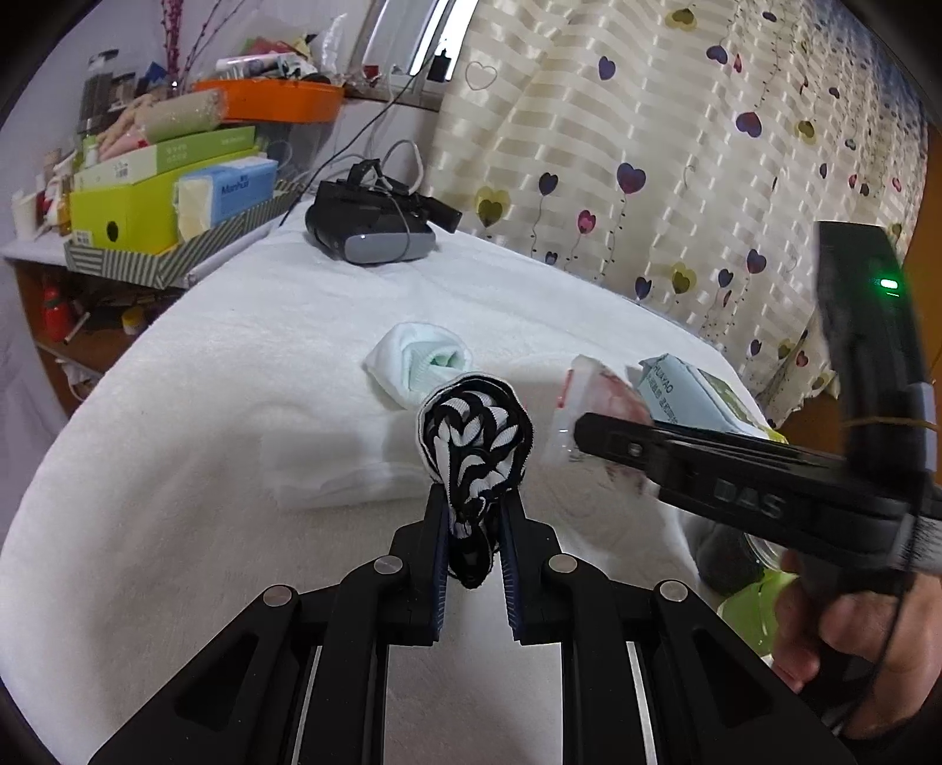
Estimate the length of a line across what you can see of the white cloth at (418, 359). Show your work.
Physical span ≈ 5.4 cm
Opposite edges: (383, 389), (451, 332)
Span in the image = √((451 - 383)² + (389 - 332)²) = 89 px
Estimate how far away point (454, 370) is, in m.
0.203
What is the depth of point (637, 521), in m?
0.220
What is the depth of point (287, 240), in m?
0.349
